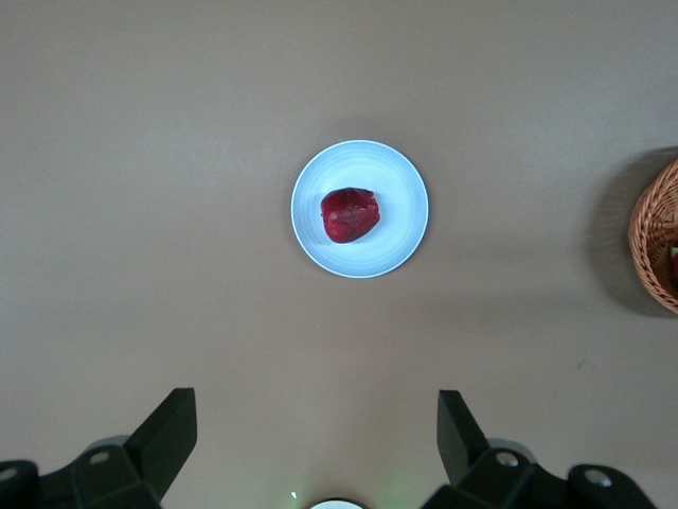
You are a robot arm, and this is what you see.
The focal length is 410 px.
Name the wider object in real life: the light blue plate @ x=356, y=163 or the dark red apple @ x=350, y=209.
The light blue plate
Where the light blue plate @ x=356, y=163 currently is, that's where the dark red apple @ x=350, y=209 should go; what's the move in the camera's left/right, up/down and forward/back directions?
1.0 cm right, 7.3 cm up, 5.5 cm forward
